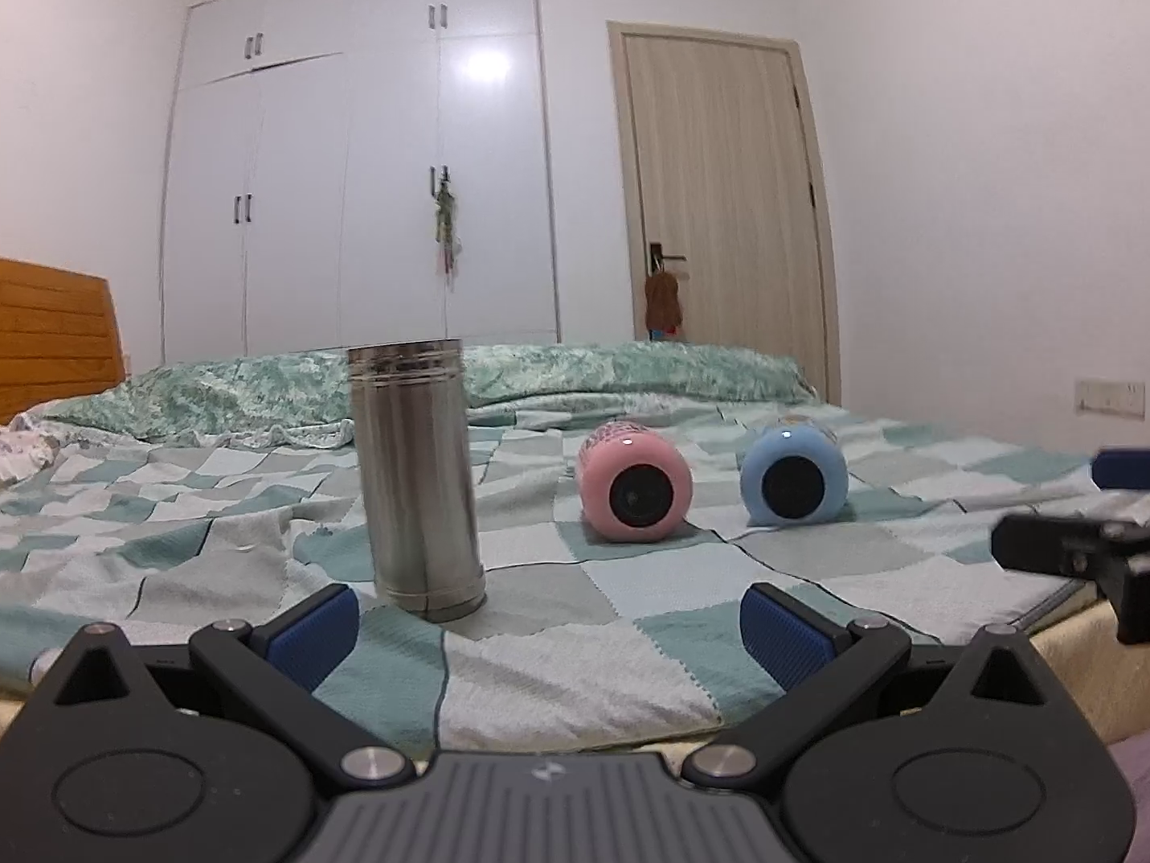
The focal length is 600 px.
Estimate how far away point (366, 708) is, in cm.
20.3
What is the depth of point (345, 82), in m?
2.15
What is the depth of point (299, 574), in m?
0.33
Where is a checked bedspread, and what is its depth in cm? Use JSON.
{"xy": [634, 562], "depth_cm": 37.2}
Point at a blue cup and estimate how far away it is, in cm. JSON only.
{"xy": [793, 477], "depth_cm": 39.9}
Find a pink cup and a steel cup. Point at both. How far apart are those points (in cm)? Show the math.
Pink cup: at (634, 491), depth ~ 41.6 cm
Steel cup: at (419, 479), depth ~ 29.9 cm
Offset across the image ~ 12.5 cm
Depth offset = 41.6 - 29.9 = 11.7 cm
Straight-line distance = sqrt(offset across the image**2 + depth offset**2) = sqrt(12.5**2 + 11.7**2) = 17.1 cm
